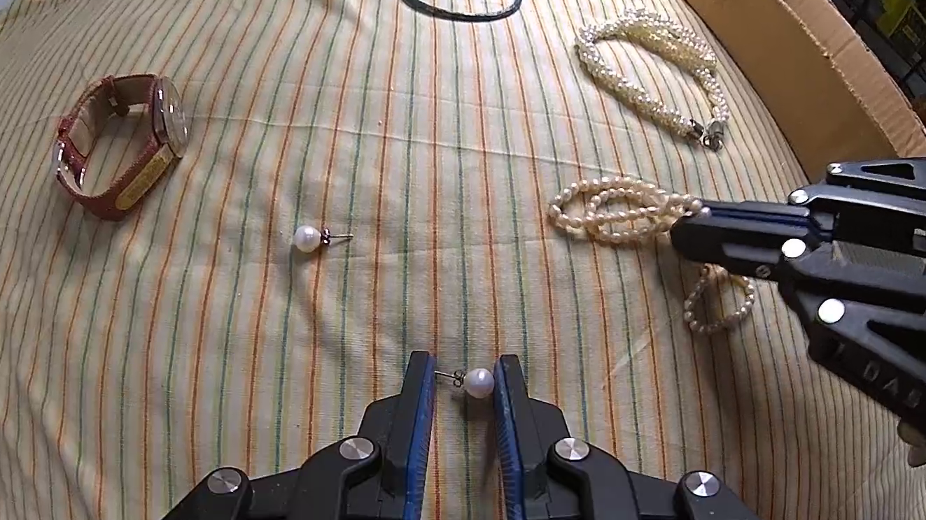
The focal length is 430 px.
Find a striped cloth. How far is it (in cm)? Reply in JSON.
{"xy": [118, 357], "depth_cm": 10.6}
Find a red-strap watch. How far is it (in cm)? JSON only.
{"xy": [107, 98], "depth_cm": 12.5}
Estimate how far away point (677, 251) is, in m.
0.148
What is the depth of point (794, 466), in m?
0.125
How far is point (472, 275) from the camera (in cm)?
13.9
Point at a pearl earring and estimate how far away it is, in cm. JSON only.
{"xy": [305, 237], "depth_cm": 13.1}
